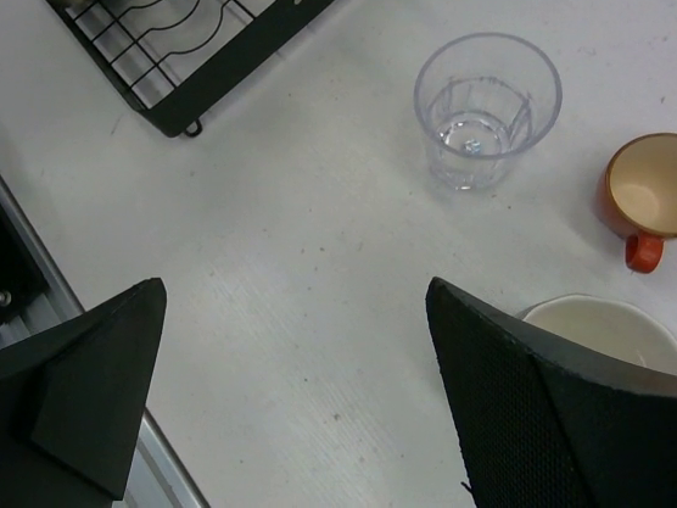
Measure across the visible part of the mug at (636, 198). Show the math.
Actual span ≈ 7.9 cm
Edges: (636, 139), (636, 271)
Span in the image = 271 - 139 = 132 px
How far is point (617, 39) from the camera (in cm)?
35.6
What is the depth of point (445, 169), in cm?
35.1
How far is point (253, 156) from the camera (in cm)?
40.3
